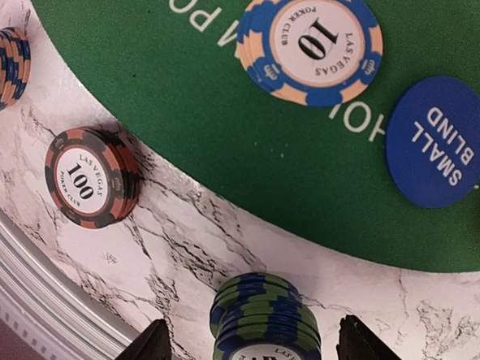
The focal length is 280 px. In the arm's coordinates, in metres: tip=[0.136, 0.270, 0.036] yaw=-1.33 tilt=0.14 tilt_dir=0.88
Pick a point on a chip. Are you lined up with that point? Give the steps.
Chip: pixel (316, 50)
Going straight down, the gripper lands at: (255, 335)
Offset right in the image ~ 0.017 m
Offset up in the image ~ 0.095 m
Image right, in the arm's axes = (cos(yaw), sin(yaw)) = (cos(-1.33), sin(-1.33)) = (0.238, -0.971)
Image up, in the arm's axes = (-sin(yaw), cos(yaw)) = (0.971, 0.238)
Move = offset right * image right + offset up * image up = 0.017 * (0.238, -0.971) + 0.095 * (0.971, 0.238) = (0.096, 0.006) m
Target = tip + move = (0.136, 0.270) + (0.096, 0.006) = (0.232, 0.276) m
Distance to move = sqrt(0.096**2 + 0.006**2) = 0.096 m
Lined up (within 0.02 m)? 0.096 >= 0.02, so no
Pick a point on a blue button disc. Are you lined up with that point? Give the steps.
Blue button disc: pixel (438, 136)
Going straight down, the gripper lands at: (255, 335)
Offset right in the image ~ 0.064 m
Offset up in the image ~ 0.071 m
Image right, in the arm's axes = (cos(yaw), sin(yaw)) = (cos(-1.33), sin(-1.33)) = (0.238, -0.971)
Image up, in the arm's axes = (-sin(yaw), cos(yaw)) = (0.971, 0.238)
Move = offset right * image right + offset up * image up = 0.064 * (0.238, -0.971) + 0.071 * (0.971, 0.238) = (0.084, -0.045) m
Target = tip + move = (0.136, 0.270) + (0.084, -0.045) = (0.220, 0.225) m
Distance to move = sqrt(0.084**2 + (-0.045)**2) = 0.095 m
Lined up (within 0.02 m)? 0.095 >= 0.02, so no
